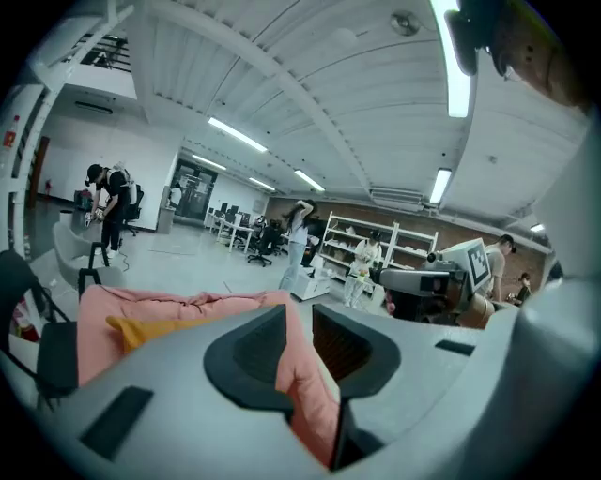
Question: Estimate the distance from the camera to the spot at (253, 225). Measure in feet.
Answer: 15.2ft

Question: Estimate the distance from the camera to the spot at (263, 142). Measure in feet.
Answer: 9.8ft

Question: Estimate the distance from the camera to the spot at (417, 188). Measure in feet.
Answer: 9.2ft

